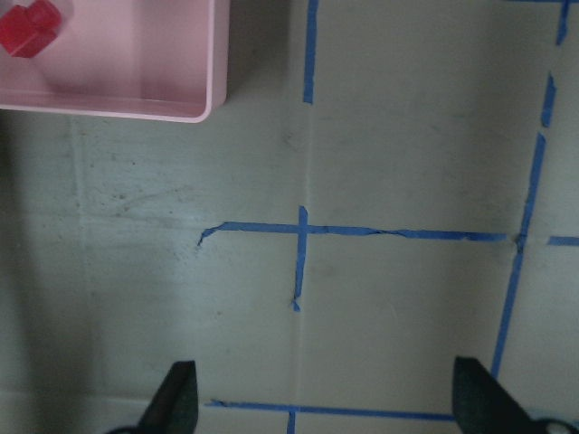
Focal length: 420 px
(1) How far is point x=3, y=264 from me, looking through this camera?
Solution: ~49.7 centimetres
(2) How far is point x=113, y=16 from me, looking through this camera?
Solution: ~41.0 centimetres
(3) How far is point x=435, y=94 from me, looking through this camera?
Solution: ~41.8 centimetres
(4) How far is point x=423, y=254 from me, looking through this camera?
Solution: ~46.8 centimetres
(5) How far is point x=248, y=127 from me, looking through this camera?
Solution: ~43.7 centimetres
(6) How far is point x=183, y=260 from me, looking through this camera?
Solution: ~48.4 centimetres
(7) In this photo, does point x=534, y=50 lie less than 100 centimetres from the point the shot was taken from? Answer yes or no.
Solution: yes
